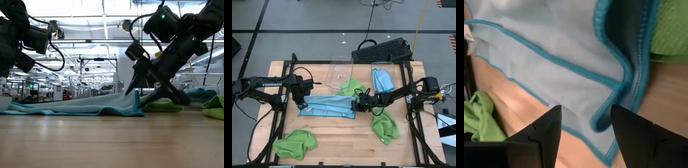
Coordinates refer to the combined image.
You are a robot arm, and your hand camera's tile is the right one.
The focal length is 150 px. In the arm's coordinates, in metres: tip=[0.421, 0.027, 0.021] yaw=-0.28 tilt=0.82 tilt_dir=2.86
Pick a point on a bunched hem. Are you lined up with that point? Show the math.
Bunched hem: at (620, 95)
Going straight down, the gripper lands at: (604, 102)
Error right in the picture ≈ 0.013 m
Error up in the picture ≈ 0.011 m
Picture right, in the arm's axes = (cos(yaw), sin(yaw)) = (cos(-0.28), sin(-0.28)) = (0.961, -0.276)
Picture up, in the arm's axes = (-sin(yaw), cos(yaw)) = (0.276, 0.961)
Move = error right * picture right + error up * picture up = 0.013 * (0.961, -0.276) + 0.011 * (0.276, 0.961) = (0.016, 0.007) m
New position = tip + move = (0.421, 0.027) + (0.016, 0.007) = (0.437, 0.034) m
Distance to move = sqrt(0.016^2 + 0.007^2) = 0.017 m
Lined up (within 0.02 m)? 0.017 < 0.02, so yes
